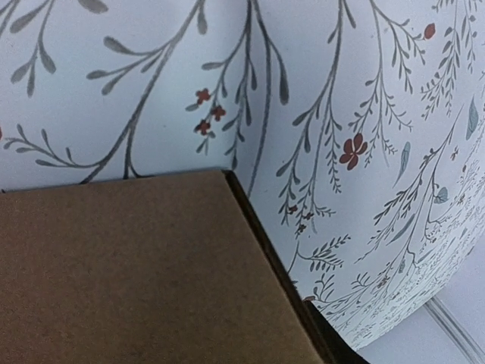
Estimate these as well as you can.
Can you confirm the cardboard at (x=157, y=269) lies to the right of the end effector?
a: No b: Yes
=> a
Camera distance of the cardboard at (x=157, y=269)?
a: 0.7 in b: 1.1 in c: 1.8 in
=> c
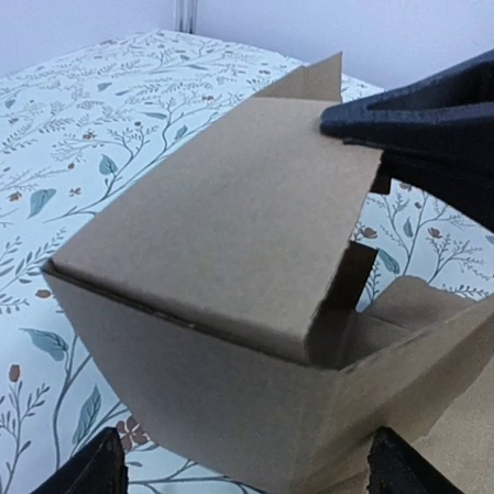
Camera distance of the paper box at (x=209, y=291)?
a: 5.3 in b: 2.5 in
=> b
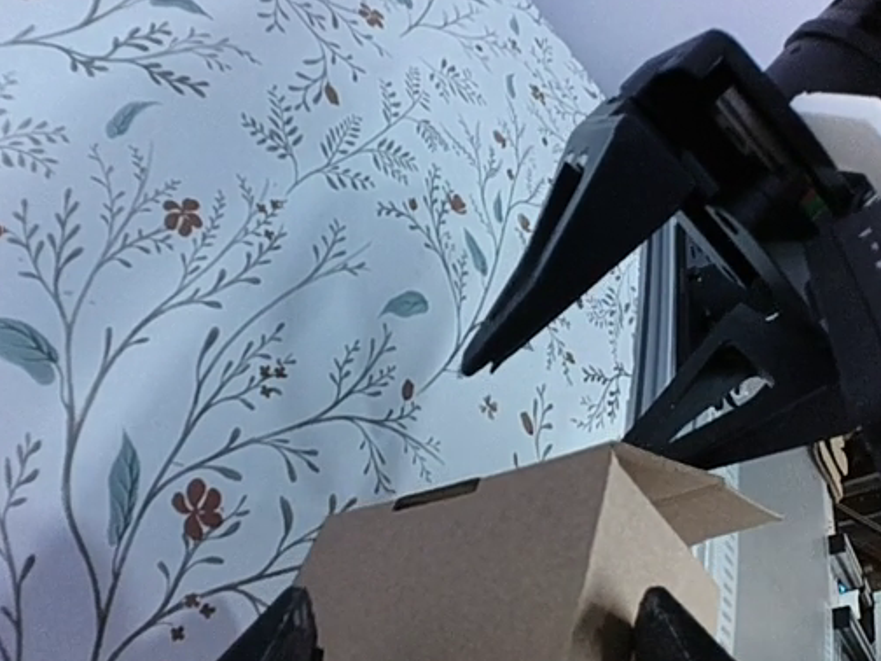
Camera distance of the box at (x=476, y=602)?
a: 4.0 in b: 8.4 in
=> a
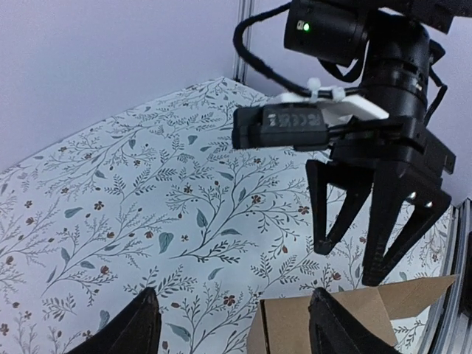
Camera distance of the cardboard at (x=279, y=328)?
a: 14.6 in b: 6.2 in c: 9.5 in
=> b
